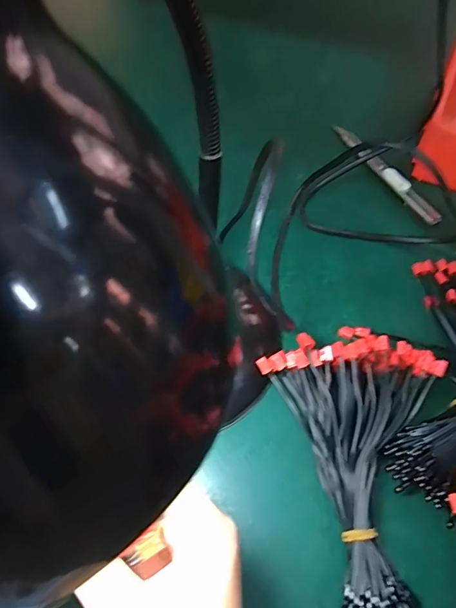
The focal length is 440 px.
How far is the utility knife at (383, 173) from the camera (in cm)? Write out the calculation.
Edges: (340, 126), (438, 223)
Actual size across the line of sight ≈ 12.2 cm
Size in pixels = sqrt((438 - 340)^2 + (223 - 126)^2) = 138 px
Depth = focal length * actual size / size in pixels = 440 * 12.2 / 138 = 38.9 cm
